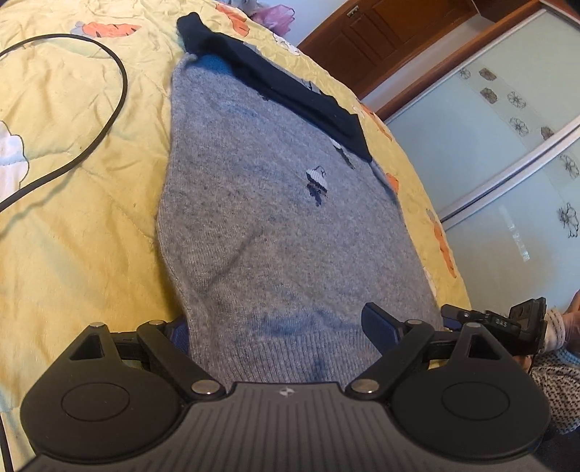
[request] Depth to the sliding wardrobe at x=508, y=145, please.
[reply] 86.8 cm
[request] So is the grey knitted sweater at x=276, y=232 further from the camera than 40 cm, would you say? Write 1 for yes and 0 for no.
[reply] 0
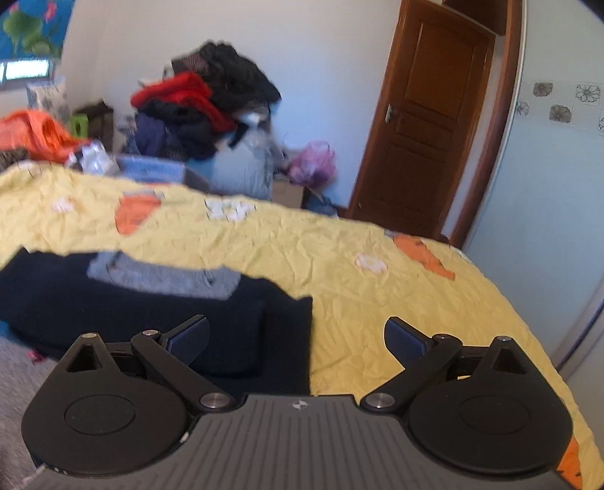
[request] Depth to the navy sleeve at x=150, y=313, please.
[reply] 25.0 cm
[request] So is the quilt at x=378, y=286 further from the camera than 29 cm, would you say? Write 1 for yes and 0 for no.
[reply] 1
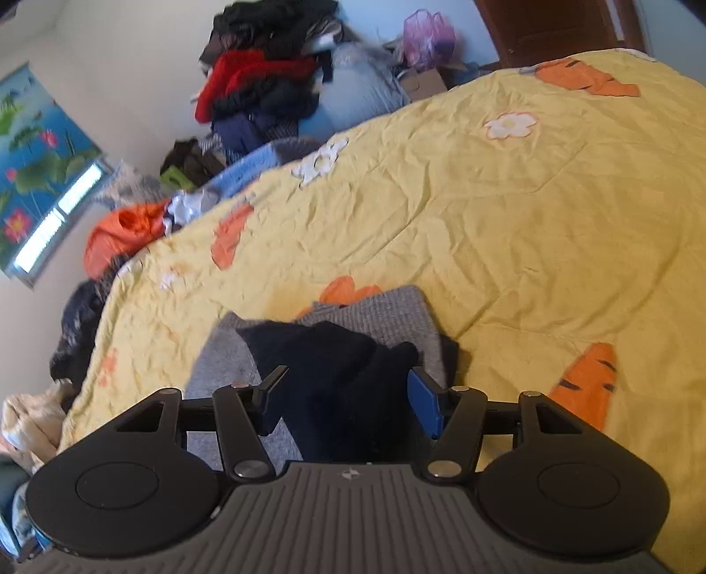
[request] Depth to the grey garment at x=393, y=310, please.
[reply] 23.3 cm
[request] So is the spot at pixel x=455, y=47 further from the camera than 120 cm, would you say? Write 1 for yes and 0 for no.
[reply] 1
